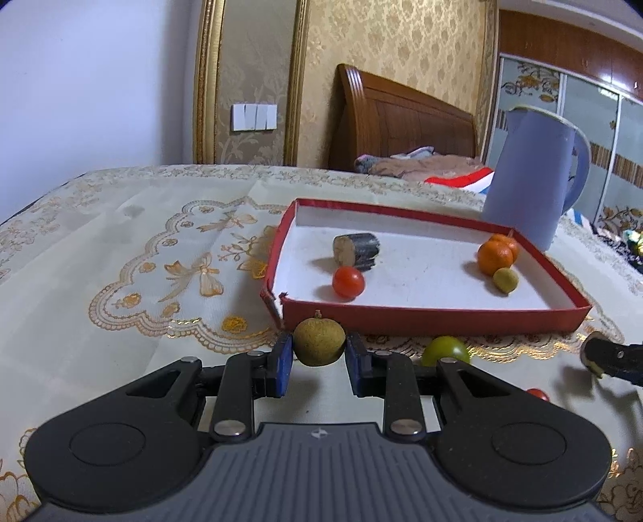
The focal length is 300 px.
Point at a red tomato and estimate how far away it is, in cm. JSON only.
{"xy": [349, 283], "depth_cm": 24.4}
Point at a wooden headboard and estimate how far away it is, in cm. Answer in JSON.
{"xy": [387, 118], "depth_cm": 132.1}
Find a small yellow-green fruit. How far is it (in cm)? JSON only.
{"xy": [505, 278], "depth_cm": 27.6}
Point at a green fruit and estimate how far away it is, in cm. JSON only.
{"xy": [443, 347], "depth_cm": 17.5}
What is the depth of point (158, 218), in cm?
36.4
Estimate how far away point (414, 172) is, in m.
1.11
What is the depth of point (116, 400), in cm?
6.0
